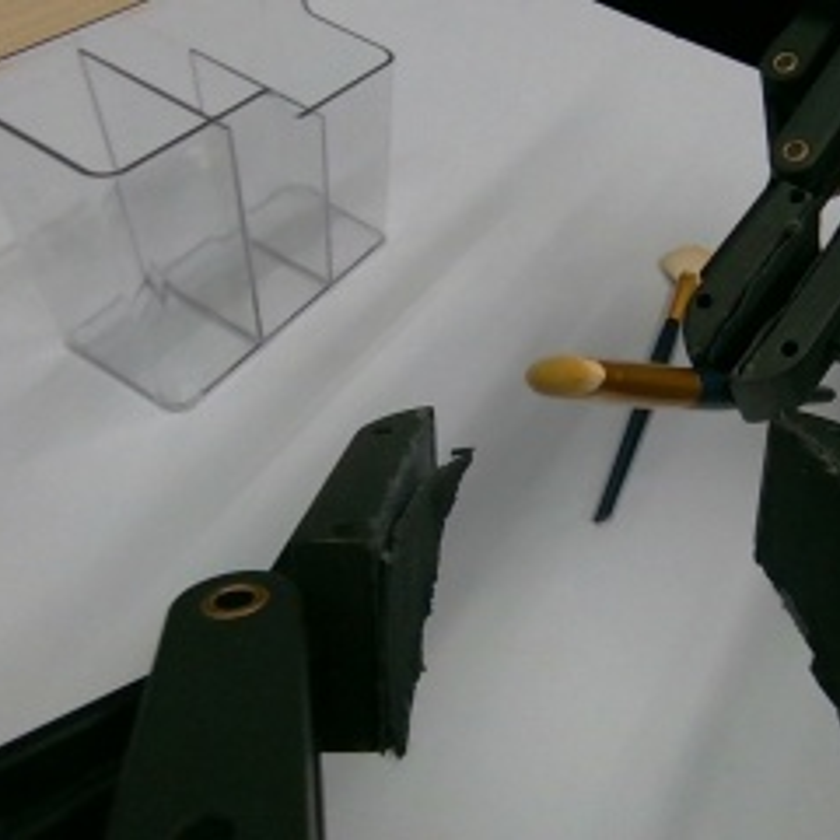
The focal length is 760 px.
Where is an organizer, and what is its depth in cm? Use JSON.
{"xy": [253, 211], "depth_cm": 25.0}
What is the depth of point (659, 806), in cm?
22.6
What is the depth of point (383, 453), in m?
0.09
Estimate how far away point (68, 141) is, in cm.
24.3
